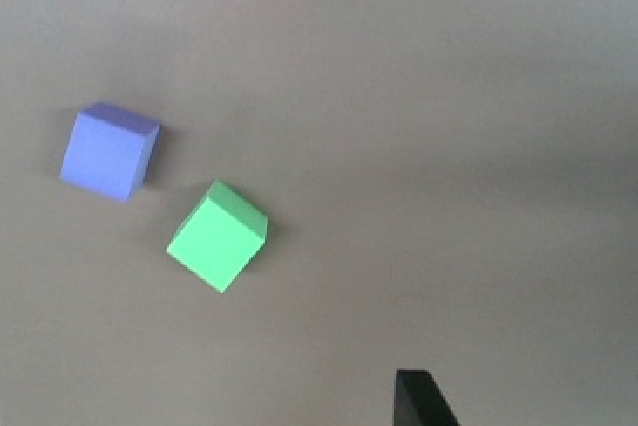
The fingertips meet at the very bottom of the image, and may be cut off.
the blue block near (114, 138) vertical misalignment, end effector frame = up: 0.040 m
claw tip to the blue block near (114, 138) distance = 0.404 m
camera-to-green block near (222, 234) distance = 0.560 m
